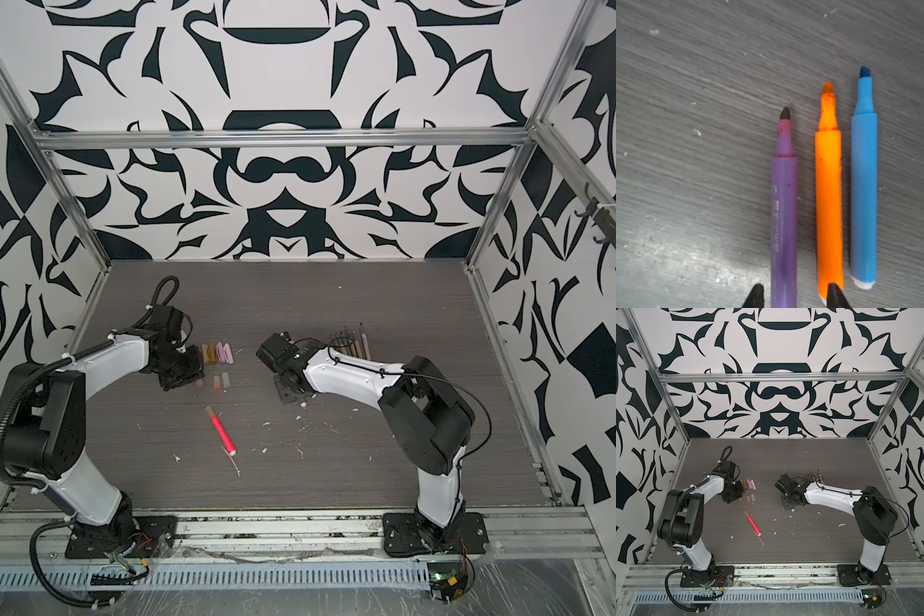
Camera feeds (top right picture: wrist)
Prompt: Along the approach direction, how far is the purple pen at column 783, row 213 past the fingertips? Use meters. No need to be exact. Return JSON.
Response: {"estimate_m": 0.03}

